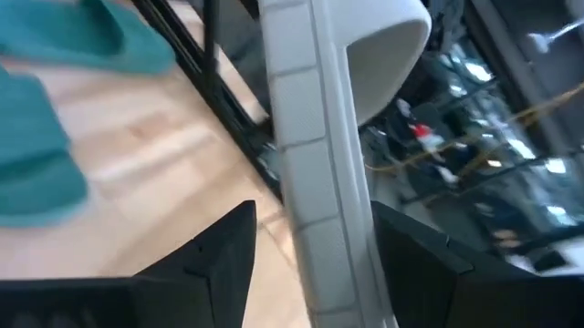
Question: Quick one: fingertip distance to the grey slide located at <341, 74>?
[A] 215 millimeters [B] 103 millimeters [C] 49 millimeters [D] 448 millimeters
Answer: [C] 49 millimeters

